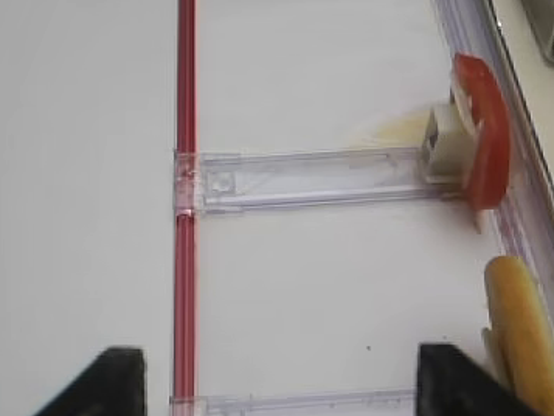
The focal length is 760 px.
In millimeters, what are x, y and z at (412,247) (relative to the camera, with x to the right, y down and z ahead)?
(69, 20, 386)

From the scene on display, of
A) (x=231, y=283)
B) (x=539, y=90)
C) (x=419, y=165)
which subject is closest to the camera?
(x=231, y=283)

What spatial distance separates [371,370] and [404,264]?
2.35 inches

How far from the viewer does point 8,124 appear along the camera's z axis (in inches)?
17.32

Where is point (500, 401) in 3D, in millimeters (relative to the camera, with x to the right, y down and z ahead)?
(28, 24, 96)

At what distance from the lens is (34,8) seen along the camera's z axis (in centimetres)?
49.7

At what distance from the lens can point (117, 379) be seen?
0.334ft

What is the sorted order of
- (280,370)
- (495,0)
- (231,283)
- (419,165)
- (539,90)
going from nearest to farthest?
(280,370) < (231,283) < (419,165) < (539,90) < (495,0)

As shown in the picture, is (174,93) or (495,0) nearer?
(174,93)

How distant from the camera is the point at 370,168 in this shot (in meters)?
0.416

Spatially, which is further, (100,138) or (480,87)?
(100,138)

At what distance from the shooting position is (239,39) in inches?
18.74

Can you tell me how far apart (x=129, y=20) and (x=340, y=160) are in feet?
0.568

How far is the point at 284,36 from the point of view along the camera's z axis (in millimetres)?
476

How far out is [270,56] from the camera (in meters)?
0.467

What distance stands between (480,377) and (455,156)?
293 mm

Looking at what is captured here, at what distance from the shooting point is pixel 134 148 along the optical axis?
42.8 cm

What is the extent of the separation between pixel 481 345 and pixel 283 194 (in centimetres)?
12.8

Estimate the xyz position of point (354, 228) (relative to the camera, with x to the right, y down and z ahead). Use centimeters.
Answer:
(4.0, 1.1, 39.3)

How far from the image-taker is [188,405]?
34.1 cm

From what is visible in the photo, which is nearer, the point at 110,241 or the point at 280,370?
the point at 280,370

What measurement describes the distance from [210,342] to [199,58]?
19.0cm

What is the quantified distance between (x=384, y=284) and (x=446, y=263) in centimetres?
3.4
